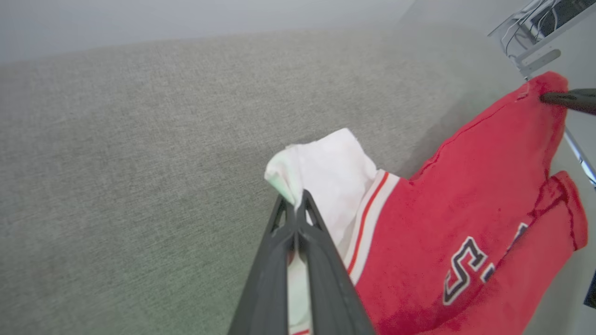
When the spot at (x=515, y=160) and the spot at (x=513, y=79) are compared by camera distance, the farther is the spot at (x=513, y=79).
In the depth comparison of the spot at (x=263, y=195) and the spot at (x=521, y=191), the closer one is the spot at (x=263, y=195).
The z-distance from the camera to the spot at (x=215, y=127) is 20 centimetres.
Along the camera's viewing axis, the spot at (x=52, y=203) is 15 centimetres out.
